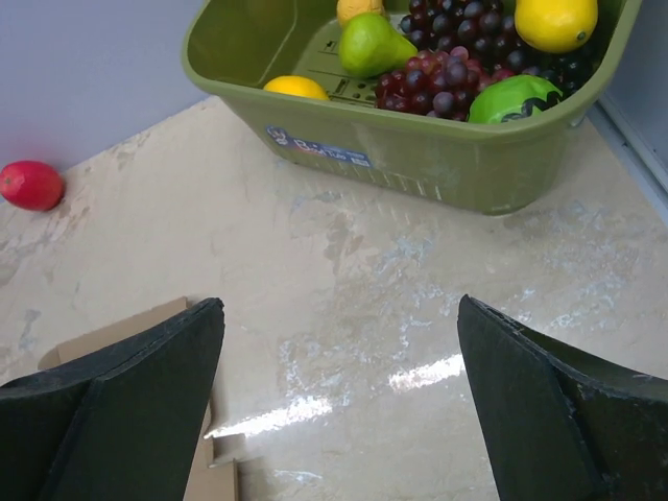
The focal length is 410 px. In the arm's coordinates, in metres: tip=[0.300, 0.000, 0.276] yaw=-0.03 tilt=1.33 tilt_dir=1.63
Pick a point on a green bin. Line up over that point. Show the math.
Green bin: at (487, 169)
Going straight down, the gripper lands at: (439, 390)
Error right in the picture ≈ 0.067 m
Error up in the picture ≈ 0.146 m
Picture right, in the arm's axes = (cos(yaw), sin(yaw)) = (cos(-0.03), sin(-0.03)) = (1.000, -0.030)
Picture up, in the arm's axes = (-sin(yaw), cos(yaw)) = (0.030, 1.000)
Move = error right × picture right + error up × picture up = 0.067 × (1.000, -0.030) + 0.146 × (0.030, 1.000) = (0.071, 0.144) m
Goal = tip + move = (0.300, 0.000) + (0.071, 0.144) = (0.371, 0.144) m
Distance to move = √(0.071² + 0.144²) = 0.161 m
Lined up before moving (within 0.02 m)? 0.161 ≥ 0.02, so no
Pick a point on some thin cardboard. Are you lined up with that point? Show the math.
Thin cardboard: at (210, 484)
Going straight down, the gripper lands at: (439, 390)
Error right in the picture ≈ -0.233 m
Error up in the picture ≈ -0.083 m
Picture right, in the arm's axes = (cos(yaw), sin(yaw)) = (cos(-0.03), sin(-0.03)) = (1.000, -0.030)
Picture up, in the arm's axes = (-sin(yaw), cos(yaw)) = (0.030, 1.000)
Move = error right × picture right + error up × picture up = -0.233 × (1.000, -0.030) + (-0.083) × (0.030, 1.000) = (-0.235, -0.076) m
Goal = tip + move = (0.300, 0.000) + (-0.235, -0.076) = (0.065, -0.076) m
Distance to move = √((-0.235)² + (-0.076)²) = 0.247 m
Lined up (within 0.02 m)? 0.247 ≥ 0.02, so no
